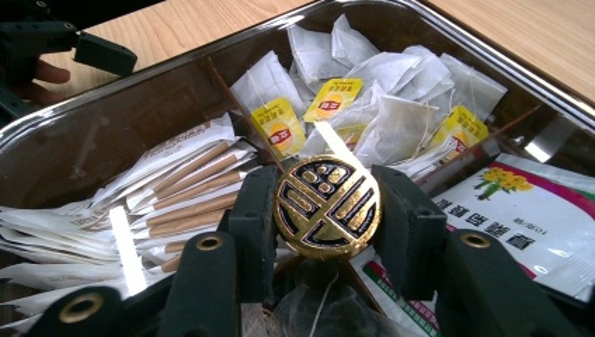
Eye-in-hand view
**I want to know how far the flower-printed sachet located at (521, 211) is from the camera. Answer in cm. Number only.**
12.6

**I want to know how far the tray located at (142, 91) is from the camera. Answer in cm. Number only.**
16.7

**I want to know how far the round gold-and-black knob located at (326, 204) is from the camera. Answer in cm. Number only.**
8.7

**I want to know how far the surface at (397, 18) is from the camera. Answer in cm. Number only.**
19.2

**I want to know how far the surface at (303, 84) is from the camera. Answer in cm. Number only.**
18.7

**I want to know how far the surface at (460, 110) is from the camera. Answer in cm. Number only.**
16.4

